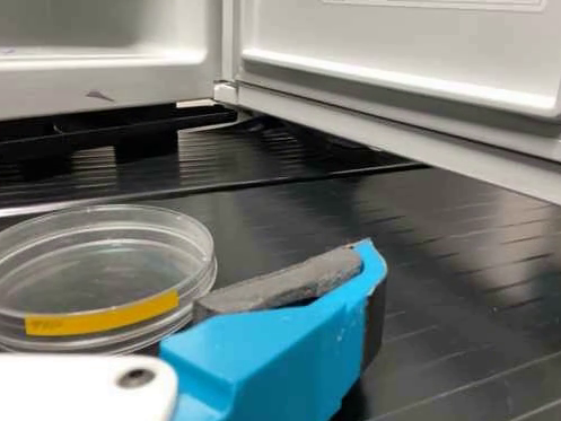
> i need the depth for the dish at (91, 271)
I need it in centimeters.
22.5 cm.
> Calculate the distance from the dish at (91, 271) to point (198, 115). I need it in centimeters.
25.1 cm.
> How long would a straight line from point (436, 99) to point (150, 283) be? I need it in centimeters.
17.0 cm.
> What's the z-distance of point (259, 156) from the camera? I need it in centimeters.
42.3 cm.
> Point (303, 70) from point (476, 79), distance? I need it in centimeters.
13.6 cm.
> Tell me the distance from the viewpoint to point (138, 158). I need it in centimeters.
40.2 cm.
